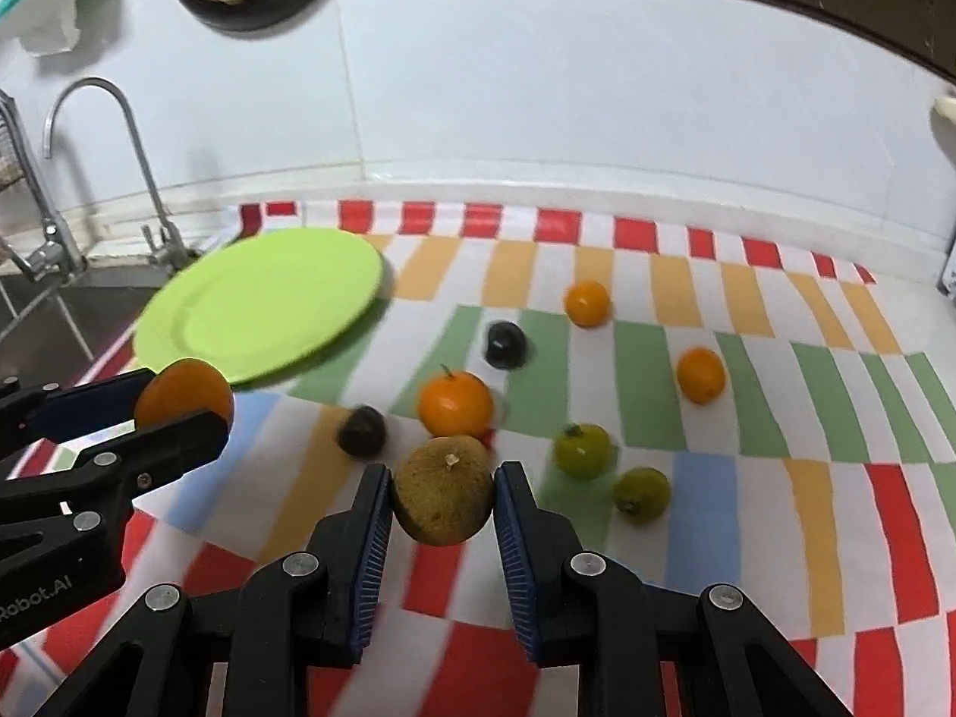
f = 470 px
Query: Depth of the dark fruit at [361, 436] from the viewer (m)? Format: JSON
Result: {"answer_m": 0.238}
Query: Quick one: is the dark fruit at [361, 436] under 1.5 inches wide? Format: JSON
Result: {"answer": true}
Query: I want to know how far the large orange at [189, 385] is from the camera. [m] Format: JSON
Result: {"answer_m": 0.147}
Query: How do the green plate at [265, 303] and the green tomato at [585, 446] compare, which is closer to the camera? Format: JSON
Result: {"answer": "green tomato"}
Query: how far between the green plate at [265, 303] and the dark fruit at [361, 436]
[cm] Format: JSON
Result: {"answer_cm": 19.0}
